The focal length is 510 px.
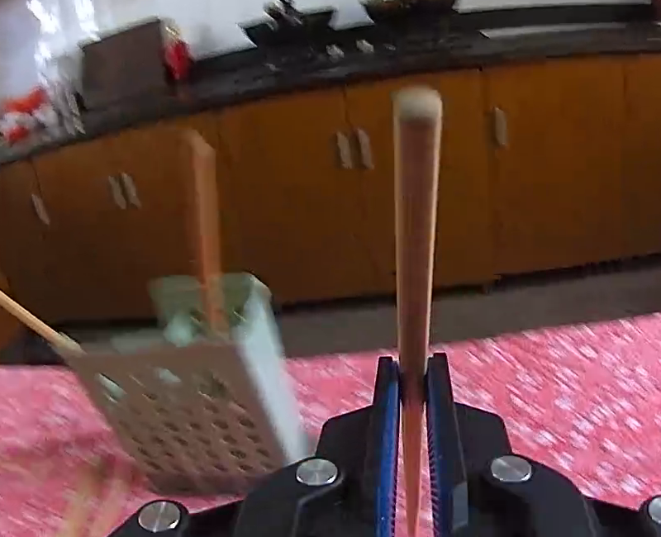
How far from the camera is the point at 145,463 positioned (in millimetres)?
332

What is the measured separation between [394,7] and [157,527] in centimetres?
153.7

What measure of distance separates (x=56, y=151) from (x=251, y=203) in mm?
717

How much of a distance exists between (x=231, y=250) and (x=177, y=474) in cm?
129.2

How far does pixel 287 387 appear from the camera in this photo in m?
0.319

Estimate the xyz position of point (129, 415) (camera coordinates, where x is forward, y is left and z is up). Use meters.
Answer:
(0.303, 0.132, -0.095)

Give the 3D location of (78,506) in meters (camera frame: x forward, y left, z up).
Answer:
(0.340, 0.207, -0.188)

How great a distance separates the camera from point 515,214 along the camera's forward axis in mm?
1411

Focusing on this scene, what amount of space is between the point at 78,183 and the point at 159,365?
4.988 ft

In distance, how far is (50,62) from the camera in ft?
5.994

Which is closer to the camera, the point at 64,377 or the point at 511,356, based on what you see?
the point at 511,356

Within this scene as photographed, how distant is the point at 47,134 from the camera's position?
169.7cm

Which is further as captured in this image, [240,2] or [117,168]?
[240,2]

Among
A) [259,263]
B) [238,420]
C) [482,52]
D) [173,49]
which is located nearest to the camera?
[238,420]

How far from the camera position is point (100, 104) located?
190.7 centimetres

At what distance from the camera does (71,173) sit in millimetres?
1535

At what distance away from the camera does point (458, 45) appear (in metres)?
1.336

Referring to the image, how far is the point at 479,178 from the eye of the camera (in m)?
1.374

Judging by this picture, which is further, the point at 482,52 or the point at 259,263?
the point at 259,263

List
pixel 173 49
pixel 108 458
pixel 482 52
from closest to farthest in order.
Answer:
1. pixel 108 458
2. pixel 482 52
3. pixel 173 49

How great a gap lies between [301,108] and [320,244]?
1.353ft

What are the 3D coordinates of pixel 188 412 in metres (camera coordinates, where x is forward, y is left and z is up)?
(0.295, 0.088, -0.087)

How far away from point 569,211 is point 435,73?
0.569m
